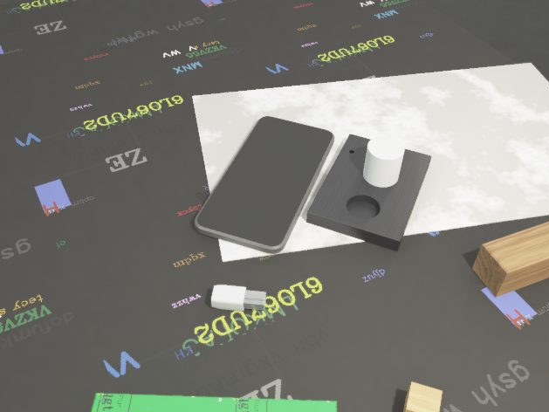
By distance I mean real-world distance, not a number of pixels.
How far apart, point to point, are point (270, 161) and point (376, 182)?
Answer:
around 9.7 cm
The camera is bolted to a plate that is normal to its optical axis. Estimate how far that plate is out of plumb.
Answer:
around 45 degrees
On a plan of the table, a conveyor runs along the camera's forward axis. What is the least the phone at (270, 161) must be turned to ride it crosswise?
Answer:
around 70 degrees
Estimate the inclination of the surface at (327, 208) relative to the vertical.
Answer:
around 90 degrees
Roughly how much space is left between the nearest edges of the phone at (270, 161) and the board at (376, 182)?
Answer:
around 0.7 cm
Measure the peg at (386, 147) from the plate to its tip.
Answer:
around 3.1 cm
